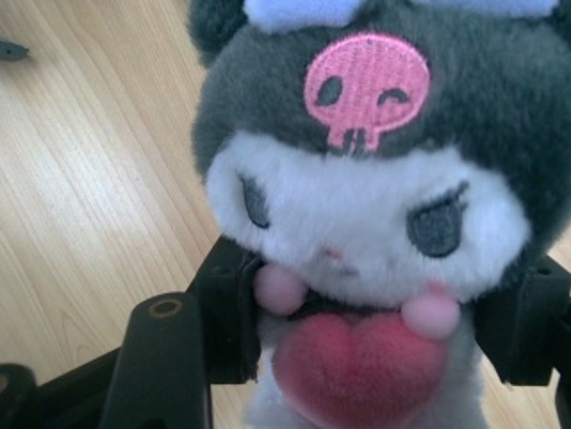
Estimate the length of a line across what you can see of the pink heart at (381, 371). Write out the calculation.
True size: about 3.2 cm
Edge pixels: (275, 371), (443, 371)
Apparent size = 443 - 275 = 168 px
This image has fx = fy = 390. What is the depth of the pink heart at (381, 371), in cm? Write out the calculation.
Depth = focal length * true size / apparent size = 390 * 3.2 / 168 = 7.4 cm
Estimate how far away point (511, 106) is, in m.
0.06
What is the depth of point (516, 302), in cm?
7.3
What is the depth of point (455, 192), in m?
0.06
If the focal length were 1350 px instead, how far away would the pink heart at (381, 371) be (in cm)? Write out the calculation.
Depth = focal length * true size / apparent size = 1350 * 3.2 / 168 = 25.7 cm
